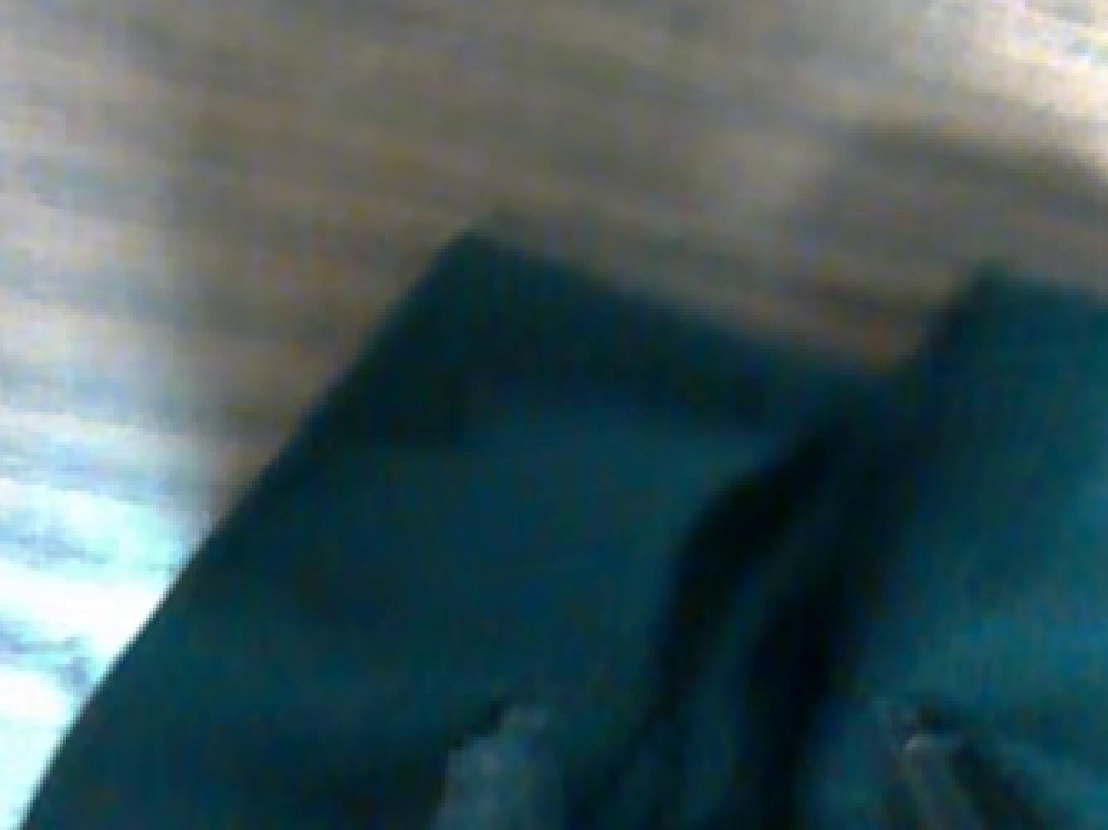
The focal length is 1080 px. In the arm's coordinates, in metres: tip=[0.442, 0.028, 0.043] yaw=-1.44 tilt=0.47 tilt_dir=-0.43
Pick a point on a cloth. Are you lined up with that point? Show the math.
Cloth: at (698, 645)
Going straight down, the gripper lands at: (610, 606)
Gap right in the picture ≈ 0.012 m
Gap up in the picture ≈ -0.007 m
Picture right, in the arm's axes = (cos(yaw), sin(yaw)) = (cos(-1.44), sin(-1.44)) = (0.130, -0.991)
Picture up, in the arm's axes = (-sin(yaw), cos(yaw)) = (0.991, 0.130)
Move = gap right · picture right + gap up · picture up = 0.012 · (0.130, -0.991) + (-0.007) · (0.991, 0.130) = (-0.005, -0.013) m
Target = tip + move = (0.442, 0.028) + (-0.005, -0.013) = (0.437, 0.015) m
Distance to move = √((-0.005)² + (-0.013)²) = 0.014 m
Lined up (within 0.02 m)? 0.014 < 0.02, so yes
